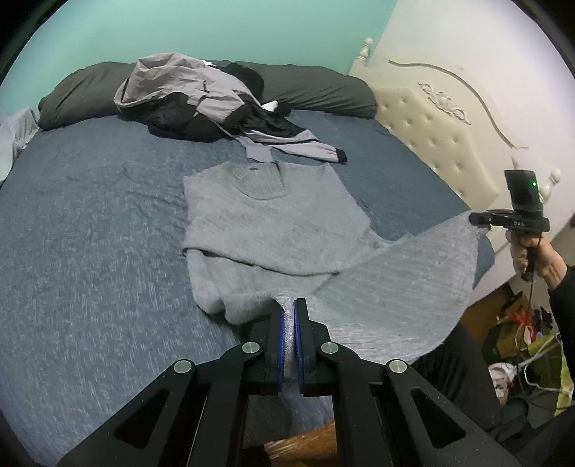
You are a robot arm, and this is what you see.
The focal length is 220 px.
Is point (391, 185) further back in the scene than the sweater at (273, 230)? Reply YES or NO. YES
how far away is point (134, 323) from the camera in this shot around 262 millimeters
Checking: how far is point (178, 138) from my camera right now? around 557 millimeters
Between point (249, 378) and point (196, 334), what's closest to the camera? point (249, 378)
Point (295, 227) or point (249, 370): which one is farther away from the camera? point (295, 227)
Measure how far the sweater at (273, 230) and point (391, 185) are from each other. around 559 millimeters
